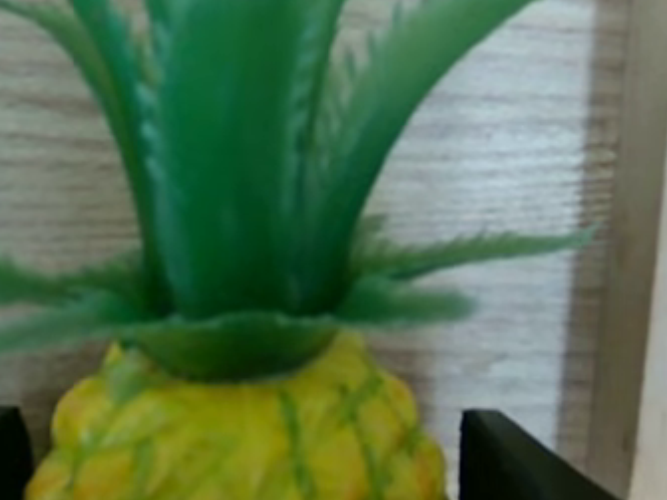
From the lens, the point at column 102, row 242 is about 12.4 centimeters away.
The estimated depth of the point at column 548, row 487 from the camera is 8.7 centimeters.
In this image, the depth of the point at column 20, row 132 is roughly 11.9 centimeters.
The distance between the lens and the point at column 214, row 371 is 8.3 centimeters.
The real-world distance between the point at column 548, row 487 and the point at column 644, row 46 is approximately 7.5 centimeters.
